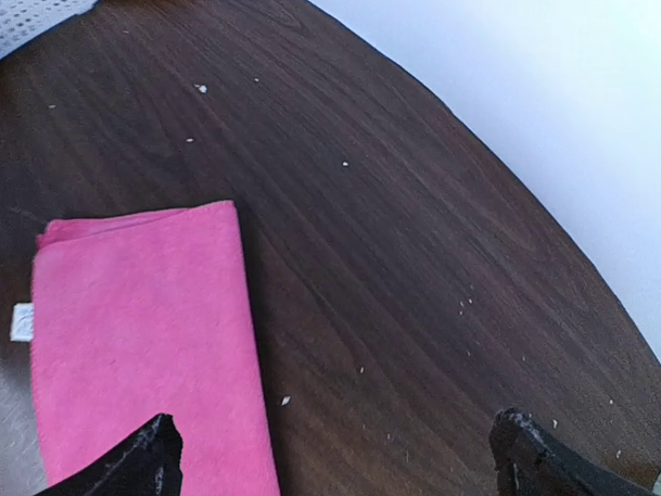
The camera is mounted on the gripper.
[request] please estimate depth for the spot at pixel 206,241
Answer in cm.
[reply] 22.4 centimetres
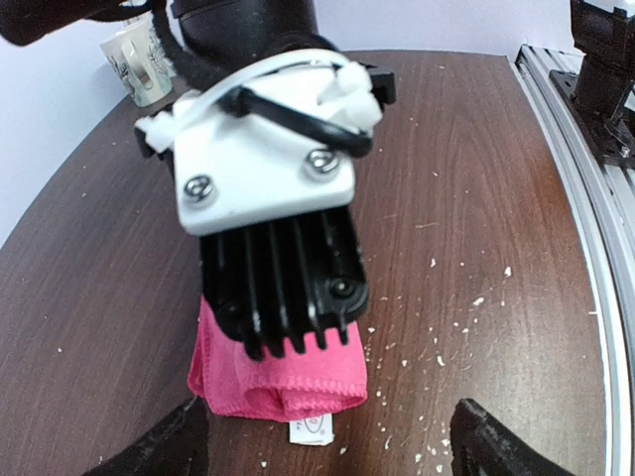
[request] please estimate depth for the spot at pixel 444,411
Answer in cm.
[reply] 16.1 centimetres
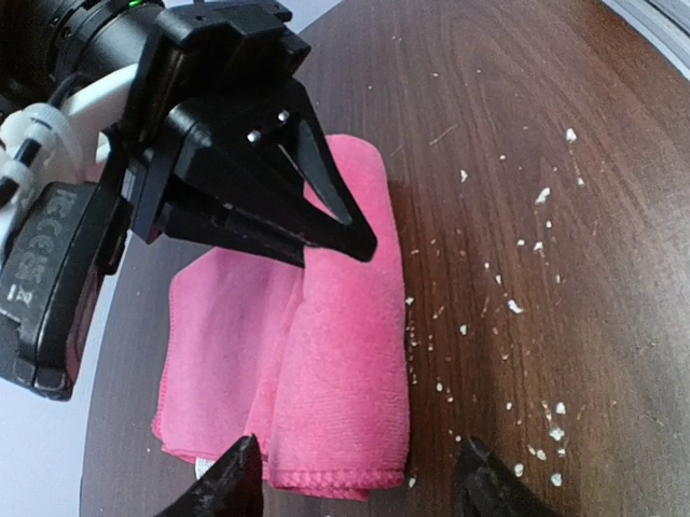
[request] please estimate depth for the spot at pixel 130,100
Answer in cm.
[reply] 9.0 centimetres
